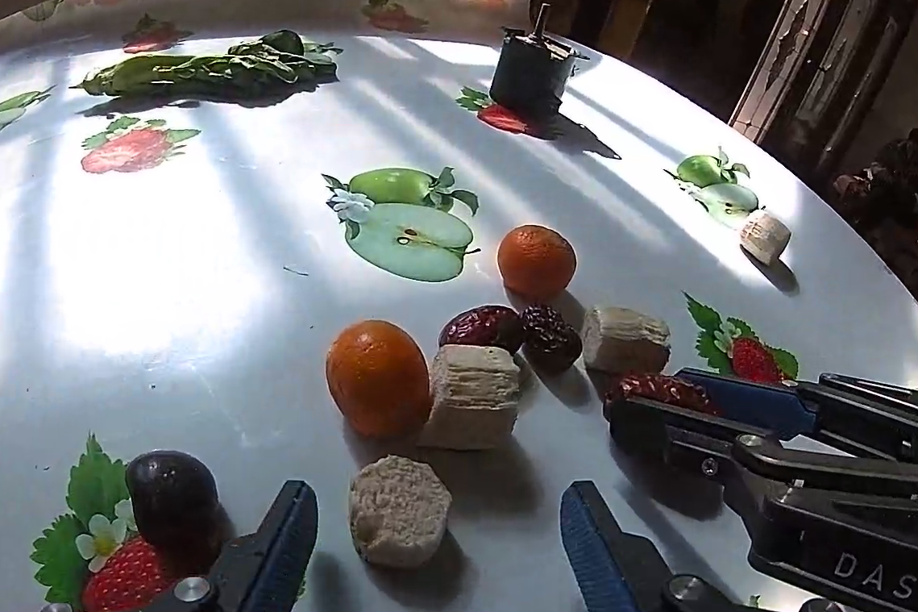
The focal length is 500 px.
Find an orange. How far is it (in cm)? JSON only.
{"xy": [376, 371], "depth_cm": 13.3}
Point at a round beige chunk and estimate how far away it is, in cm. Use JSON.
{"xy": [399, 501], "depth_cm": 12.2}
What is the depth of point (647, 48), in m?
1.038
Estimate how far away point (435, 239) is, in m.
0.219
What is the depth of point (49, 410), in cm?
12.7
